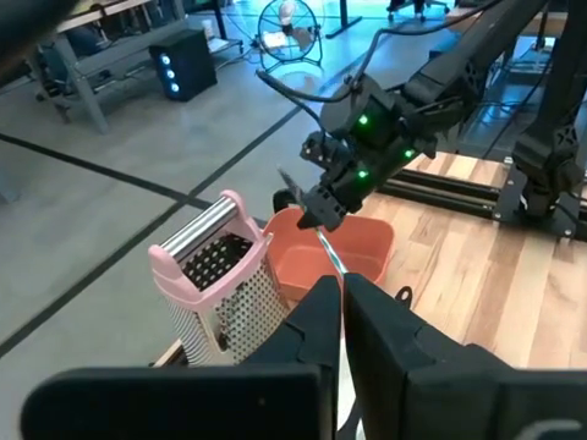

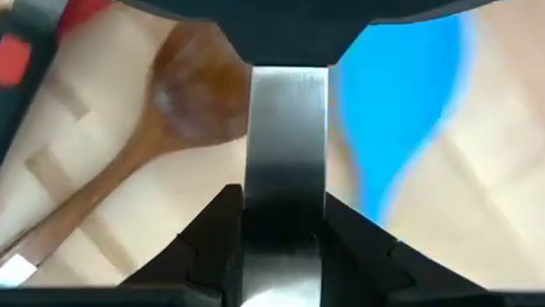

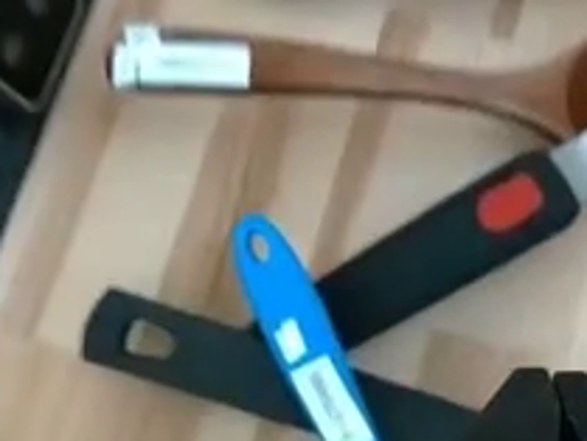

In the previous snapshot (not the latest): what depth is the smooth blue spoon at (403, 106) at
20 cm, roughly.
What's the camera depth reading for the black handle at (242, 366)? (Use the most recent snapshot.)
That's 27 cm.
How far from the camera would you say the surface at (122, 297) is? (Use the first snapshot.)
Somewhere near 187 cm.
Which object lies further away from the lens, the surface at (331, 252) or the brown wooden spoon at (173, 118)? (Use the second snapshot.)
The brown wooden spoon at (173, 118) is the farther one.
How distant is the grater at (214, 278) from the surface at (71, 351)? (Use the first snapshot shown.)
They're about 158 cm apart.
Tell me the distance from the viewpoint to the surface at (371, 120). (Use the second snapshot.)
It's about 20 cm away.
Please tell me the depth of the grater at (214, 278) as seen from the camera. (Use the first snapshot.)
Somewhere near 43 cm.
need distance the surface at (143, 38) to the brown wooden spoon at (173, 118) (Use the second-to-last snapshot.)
Close to 4 cm.
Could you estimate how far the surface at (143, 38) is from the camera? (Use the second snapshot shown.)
Maybe 19 cm.
